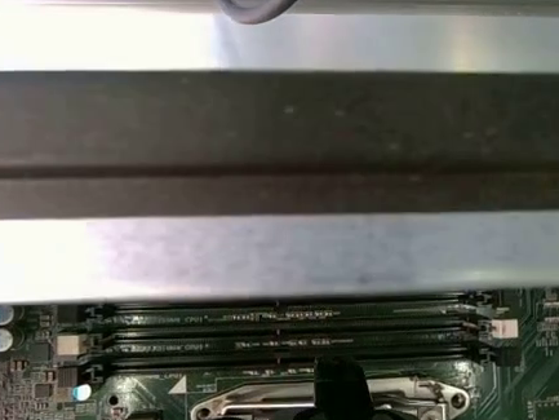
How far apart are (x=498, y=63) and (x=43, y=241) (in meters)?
0.24

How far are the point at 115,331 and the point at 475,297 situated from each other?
0.438 feet

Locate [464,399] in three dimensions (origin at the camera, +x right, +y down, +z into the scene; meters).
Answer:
(0.071, 0.073, 0.191)

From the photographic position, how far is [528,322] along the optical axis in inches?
7.65

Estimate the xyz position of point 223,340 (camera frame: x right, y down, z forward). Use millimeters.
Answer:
(-20, 48, 190)

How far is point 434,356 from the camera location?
19.0 cm

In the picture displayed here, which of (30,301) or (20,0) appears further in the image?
(20,0)

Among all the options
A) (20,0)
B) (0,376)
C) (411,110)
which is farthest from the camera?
(20,0)

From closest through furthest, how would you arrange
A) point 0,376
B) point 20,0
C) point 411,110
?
1. point 411,110
2. point 0,376
3. point 20,0

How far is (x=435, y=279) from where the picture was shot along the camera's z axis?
0.142 ft

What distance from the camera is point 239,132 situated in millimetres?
42

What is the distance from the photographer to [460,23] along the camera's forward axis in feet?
0.77

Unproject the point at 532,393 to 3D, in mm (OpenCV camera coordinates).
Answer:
(99, 71, 192)

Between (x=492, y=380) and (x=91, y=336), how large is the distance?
0.488 feet

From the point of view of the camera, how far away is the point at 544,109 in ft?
0.14

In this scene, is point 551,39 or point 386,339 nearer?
point 386,339

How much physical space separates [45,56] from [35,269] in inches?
8.33

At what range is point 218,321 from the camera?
0.19 m

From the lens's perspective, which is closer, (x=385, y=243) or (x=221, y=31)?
(x=385, y=243)

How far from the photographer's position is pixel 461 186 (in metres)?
0.04

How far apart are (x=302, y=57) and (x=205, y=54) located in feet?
0.14

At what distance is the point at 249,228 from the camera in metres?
0.04

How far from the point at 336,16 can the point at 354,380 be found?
0.17 m
